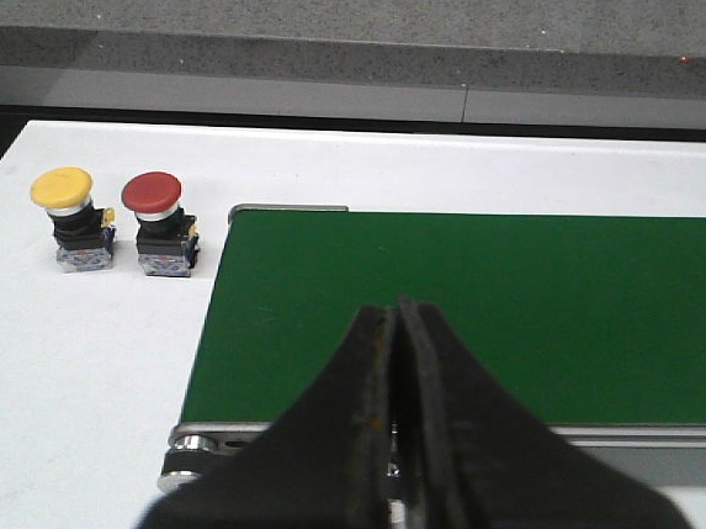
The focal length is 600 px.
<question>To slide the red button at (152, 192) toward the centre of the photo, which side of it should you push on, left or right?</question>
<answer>left</answer>
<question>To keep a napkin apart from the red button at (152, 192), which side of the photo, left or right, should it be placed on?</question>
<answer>right</answer>
